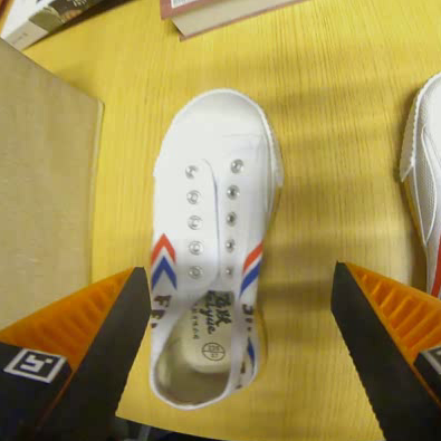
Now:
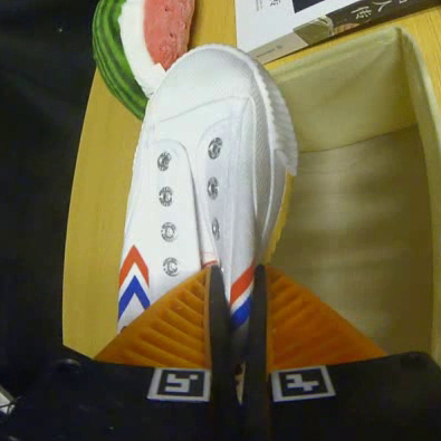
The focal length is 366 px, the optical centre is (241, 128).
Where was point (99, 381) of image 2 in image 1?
on the gripper
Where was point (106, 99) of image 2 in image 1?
out of view
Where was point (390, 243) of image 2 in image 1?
hidden
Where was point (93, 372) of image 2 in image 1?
on the gripper
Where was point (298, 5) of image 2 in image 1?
out of view
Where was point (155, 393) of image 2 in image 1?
on the gripper
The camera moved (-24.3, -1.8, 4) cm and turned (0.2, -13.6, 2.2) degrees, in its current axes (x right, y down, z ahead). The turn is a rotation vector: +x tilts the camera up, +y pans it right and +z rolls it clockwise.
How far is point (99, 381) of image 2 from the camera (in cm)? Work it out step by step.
Same point in image 1: it moves with the camera, so can't triangulate
Depth by eye ~ 6.1 cm
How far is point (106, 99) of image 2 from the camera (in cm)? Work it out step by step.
Same point in image 1: out of view, so can't triangulate
Depth by eye ~ 66.1 cm
